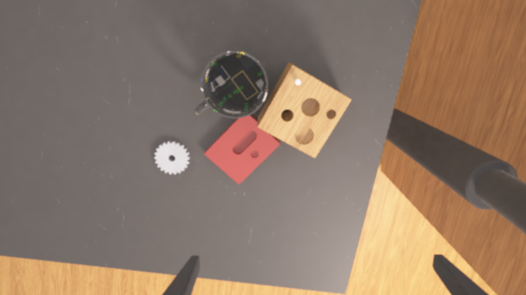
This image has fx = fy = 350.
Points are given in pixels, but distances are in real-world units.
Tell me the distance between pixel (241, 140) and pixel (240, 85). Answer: around 9 cm
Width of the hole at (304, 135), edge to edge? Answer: around 3 cm
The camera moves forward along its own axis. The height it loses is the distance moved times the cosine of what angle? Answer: around 17°
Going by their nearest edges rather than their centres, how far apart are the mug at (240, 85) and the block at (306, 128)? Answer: around 1 cm
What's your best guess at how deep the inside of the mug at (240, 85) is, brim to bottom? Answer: around 8 cm
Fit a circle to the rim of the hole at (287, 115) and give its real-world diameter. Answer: around 2 cm
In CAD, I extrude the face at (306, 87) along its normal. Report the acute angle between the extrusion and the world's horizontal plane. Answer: around 90°
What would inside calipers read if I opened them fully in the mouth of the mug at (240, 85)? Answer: around 8 cm
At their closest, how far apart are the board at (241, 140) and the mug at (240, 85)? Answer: around 1 cm
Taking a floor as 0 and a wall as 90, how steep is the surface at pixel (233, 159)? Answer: around 1°
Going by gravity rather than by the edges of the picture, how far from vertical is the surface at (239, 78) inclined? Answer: around 90°
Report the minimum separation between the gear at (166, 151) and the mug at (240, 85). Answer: around 8 cm
